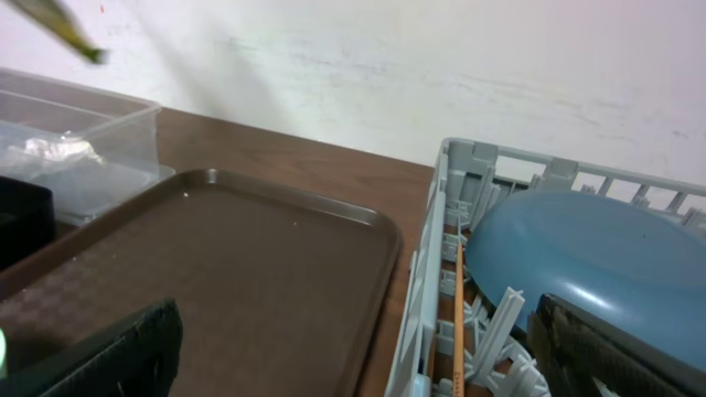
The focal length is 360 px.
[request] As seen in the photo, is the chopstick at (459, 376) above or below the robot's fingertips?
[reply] Below.
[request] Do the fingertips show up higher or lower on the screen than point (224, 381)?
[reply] Higher.
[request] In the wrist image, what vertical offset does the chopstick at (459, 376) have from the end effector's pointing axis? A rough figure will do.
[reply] Down by 140 mm.
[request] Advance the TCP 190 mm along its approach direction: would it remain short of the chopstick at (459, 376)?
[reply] Nope.
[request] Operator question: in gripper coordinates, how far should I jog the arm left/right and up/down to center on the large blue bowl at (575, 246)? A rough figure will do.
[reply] Right by 164 mm / down by 70 mm.
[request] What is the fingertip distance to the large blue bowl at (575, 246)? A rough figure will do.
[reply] Approximately 234 mm.
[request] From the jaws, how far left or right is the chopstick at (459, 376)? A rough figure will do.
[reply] Right by 74 mm.
